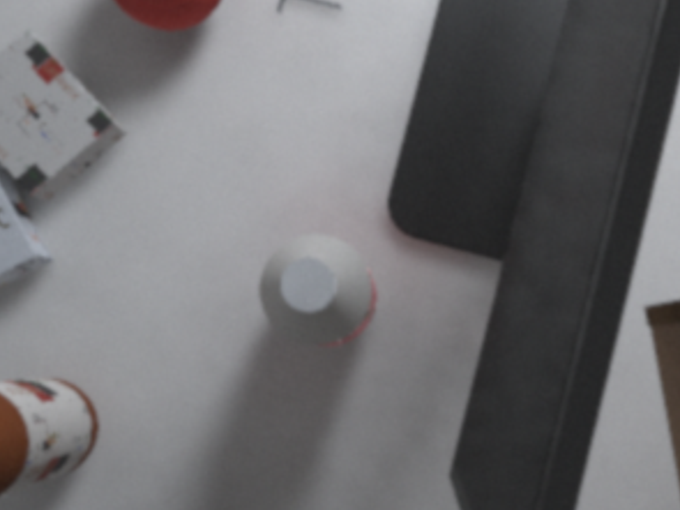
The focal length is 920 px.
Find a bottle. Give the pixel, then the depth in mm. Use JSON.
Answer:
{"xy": [319, 291], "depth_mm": 518}

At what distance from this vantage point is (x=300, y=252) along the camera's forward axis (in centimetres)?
54.8

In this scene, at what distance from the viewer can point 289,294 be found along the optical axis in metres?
0.519

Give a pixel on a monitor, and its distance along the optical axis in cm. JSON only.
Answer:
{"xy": [612, 167], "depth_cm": 22.7}

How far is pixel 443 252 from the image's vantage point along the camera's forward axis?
65.4 cm

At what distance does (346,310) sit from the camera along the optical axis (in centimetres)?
54.5

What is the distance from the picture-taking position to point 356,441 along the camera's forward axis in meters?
0.644

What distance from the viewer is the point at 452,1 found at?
2.171 feet

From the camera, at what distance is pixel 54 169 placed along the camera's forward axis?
651mm

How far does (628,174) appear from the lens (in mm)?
210
